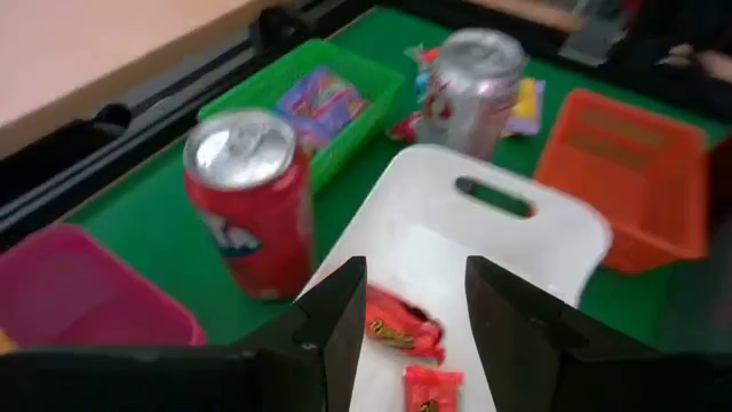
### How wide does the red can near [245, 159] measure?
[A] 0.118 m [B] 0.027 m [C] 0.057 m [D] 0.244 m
C

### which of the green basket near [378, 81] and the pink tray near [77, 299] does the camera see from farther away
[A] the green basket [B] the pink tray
A

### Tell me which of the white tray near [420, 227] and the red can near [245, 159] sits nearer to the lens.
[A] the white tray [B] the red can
B

